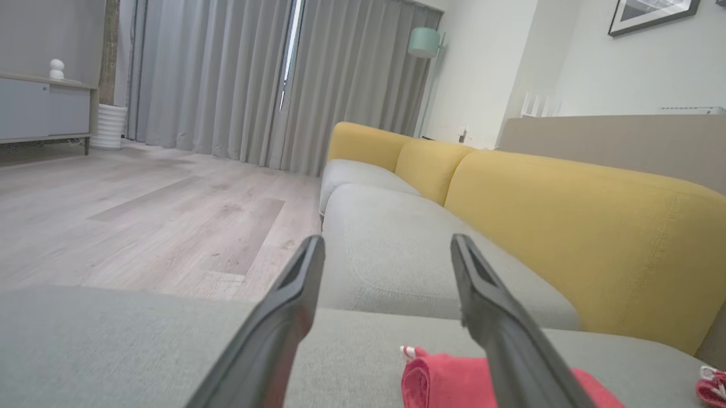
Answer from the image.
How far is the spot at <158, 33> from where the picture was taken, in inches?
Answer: The camera is 127.2 in from the spot at <158, 33>.
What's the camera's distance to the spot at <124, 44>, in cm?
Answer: The spot at <124, 44> sits about 313.5 cm away.
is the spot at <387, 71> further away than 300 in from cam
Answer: Nope
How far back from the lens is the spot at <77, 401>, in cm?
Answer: 22.5 cm from the camera.
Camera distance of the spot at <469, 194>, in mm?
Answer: About 1452 mm.
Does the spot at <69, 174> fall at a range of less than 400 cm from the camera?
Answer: Yep
